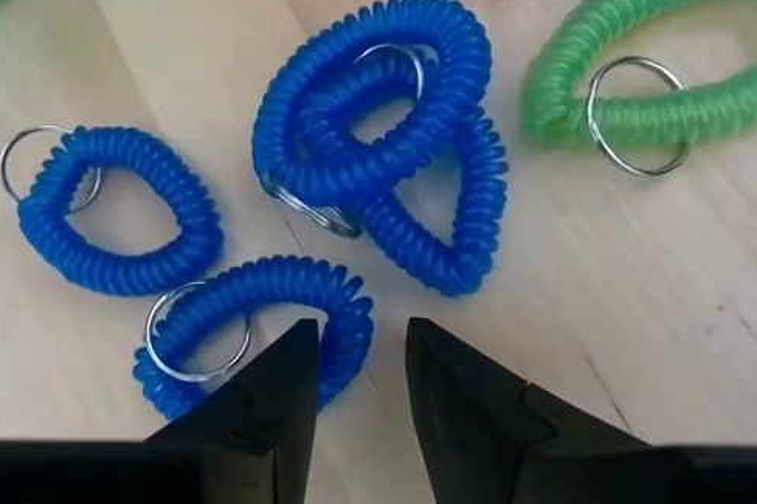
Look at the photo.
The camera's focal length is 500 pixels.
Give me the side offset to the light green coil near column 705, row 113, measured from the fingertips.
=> 6.2 cm to the right
